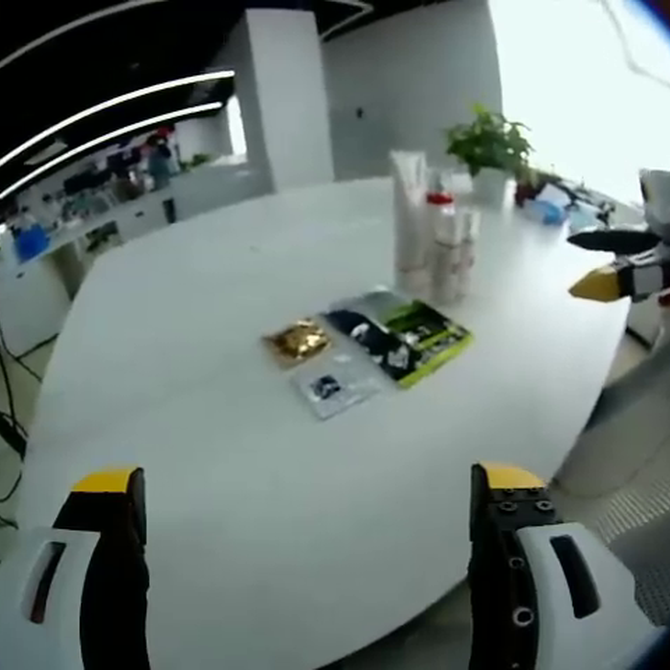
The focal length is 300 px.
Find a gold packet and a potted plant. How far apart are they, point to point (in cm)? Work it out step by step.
Gold packet: pixel (302, 341), depth ≈ 33.0 cm
Potted plant: pixel (490, 145), depth ≈ 65.7 cm
Difference across the image ≈ 89.8 cm
Depth difference = 65.7 - 33.0 = 32.7 cm
Straight-line distance = √(difference across the image² + depth difference²) = √(89.8² + 32.7²) = 95.6 cm
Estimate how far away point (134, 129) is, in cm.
368.3
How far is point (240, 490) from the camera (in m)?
0.202
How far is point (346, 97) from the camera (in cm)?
242.6
